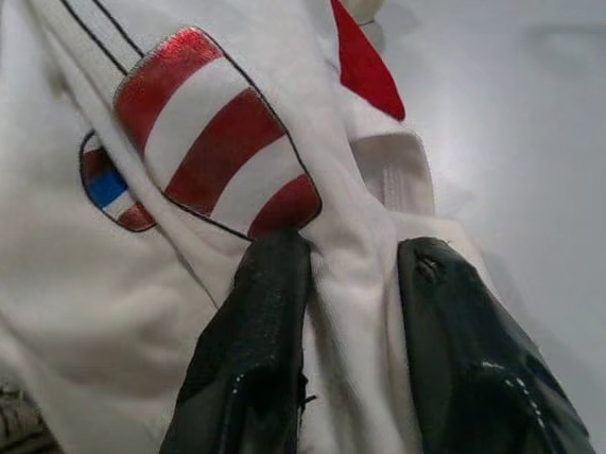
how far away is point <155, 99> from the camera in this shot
roughly 87 mm
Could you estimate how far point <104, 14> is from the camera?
roughly 89 mm
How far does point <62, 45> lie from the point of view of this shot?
roughly 92 mm
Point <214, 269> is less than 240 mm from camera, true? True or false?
true
